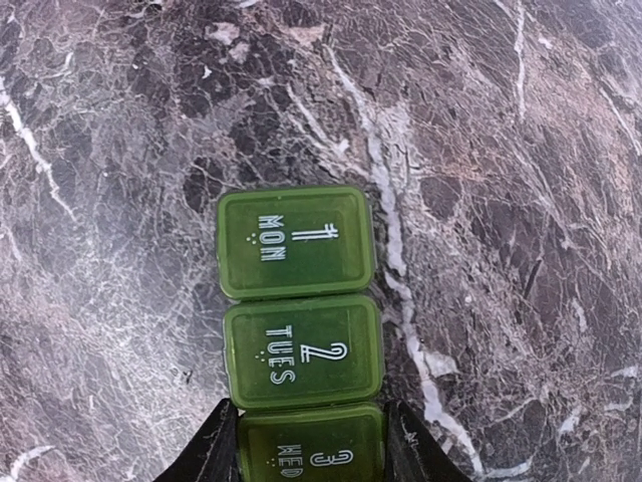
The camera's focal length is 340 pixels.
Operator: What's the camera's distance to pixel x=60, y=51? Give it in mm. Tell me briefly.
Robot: From the viewpoint of this photo, pixel x=60, y=51 is 125 mm away.
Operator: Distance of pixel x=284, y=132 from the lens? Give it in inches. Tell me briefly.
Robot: Pixel x=284, y=132 lies at roughly 4.7 in from the camera.
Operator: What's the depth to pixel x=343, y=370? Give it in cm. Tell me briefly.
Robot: Pixel x=343, y=370 is at a depth of 8.3 cm.
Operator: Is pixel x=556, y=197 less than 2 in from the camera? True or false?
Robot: false
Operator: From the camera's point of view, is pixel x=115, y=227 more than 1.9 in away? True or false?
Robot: true
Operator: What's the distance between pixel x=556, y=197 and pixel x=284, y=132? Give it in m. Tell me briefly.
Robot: Going straight from pixel x=556, y=197 to pixel x=284, y=132 covers 0.113 m.
